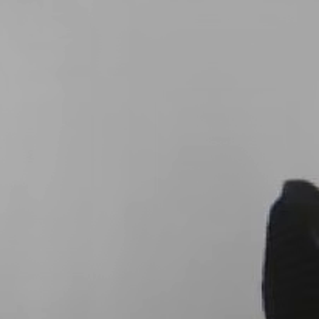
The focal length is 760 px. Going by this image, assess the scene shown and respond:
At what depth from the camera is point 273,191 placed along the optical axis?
420 mm

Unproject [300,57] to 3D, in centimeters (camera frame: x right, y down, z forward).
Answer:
(8.5, -6.1, 46.6)

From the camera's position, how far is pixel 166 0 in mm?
489

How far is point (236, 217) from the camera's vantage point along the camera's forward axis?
41.3 centimetres

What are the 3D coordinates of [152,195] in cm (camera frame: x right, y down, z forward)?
(-0.4, 1.9, 41.9)

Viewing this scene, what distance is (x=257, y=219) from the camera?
41.3 cm

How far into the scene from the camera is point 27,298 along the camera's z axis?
15.35 inches

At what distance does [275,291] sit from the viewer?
0.392ft

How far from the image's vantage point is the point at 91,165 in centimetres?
42.8

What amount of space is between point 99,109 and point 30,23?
0.082 m

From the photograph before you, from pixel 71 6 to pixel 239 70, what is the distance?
11.7cm

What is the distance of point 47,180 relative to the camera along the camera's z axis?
423 millimetres

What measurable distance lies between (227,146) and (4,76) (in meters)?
0.141

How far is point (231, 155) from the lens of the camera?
431 millimetres

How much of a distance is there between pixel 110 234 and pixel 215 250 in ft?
0.179

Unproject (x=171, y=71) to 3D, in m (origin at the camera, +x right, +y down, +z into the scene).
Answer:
(0.007, -0.053, 0.460)

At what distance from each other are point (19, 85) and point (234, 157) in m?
0.135
